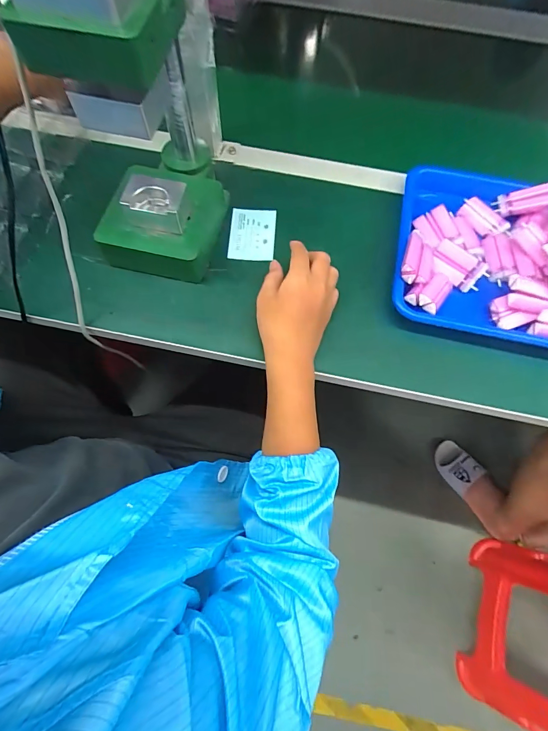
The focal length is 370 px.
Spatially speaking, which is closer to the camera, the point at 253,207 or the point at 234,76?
the point at 253,207

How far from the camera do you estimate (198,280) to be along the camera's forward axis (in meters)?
0.461

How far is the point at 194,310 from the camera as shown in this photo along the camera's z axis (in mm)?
443

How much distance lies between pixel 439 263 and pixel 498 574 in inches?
31.56

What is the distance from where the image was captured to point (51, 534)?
0.681ft

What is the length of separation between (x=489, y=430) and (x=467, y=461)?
4.16 inches

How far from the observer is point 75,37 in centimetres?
24.9

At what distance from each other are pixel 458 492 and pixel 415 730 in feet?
1.782

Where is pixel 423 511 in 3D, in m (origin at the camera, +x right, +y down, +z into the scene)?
(0.442, 0.432, 1.092)

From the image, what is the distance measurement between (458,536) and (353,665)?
41.6 cm

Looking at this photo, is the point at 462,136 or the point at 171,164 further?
the point at 462,136

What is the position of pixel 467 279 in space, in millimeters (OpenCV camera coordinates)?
(238, -105, 454)

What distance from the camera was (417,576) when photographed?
96.7cm

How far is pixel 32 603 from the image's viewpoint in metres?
0.166

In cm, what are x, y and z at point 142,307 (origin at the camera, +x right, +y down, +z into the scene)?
(-15.9, -7.1, 44.8)

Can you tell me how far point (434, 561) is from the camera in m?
0.962

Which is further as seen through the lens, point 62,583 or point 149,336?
point 149,336

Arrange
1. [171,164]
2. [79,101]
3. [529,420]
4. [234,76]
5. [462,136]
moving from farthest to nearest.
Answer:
[462,136], [234,76], [171,164], [529,420], [79,101]

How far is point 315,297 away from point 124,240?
234mm

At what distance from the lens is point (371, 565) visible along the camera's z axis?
98.7 cm

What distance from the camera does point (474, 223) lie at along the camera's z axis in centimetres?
49.6

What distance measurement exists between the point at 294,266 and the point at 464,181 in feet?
0.976

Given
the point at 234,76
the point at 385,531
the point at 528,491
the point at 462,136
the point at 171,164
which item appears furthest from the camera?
the point at 385,531
